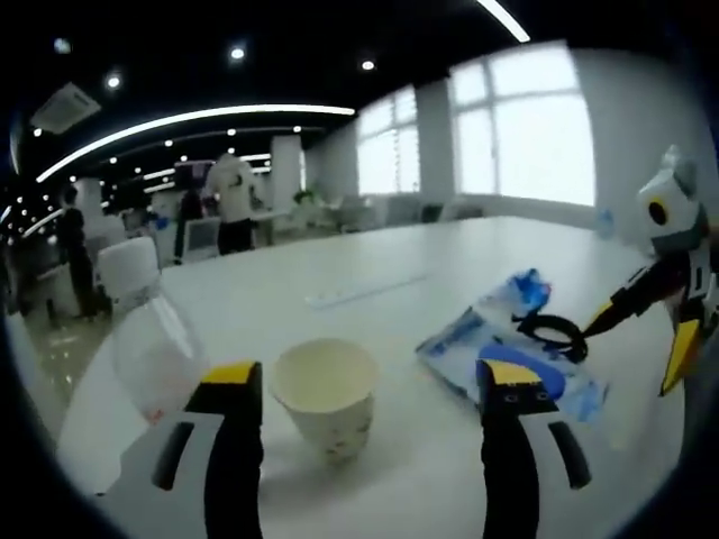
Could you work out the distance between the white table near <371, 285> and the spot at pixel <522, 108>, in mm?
2565 mm
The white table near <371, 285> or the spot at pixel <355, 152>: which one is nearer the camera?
the white table near <371, 285>
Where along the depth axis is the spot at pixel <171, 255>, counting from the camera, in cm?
329.7 cm
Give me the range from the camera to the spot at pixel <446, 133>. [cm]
259.3 cm
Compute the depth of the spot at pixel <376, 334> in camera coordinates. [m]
0.304 m
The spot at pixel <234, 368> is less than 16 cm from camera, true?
yes
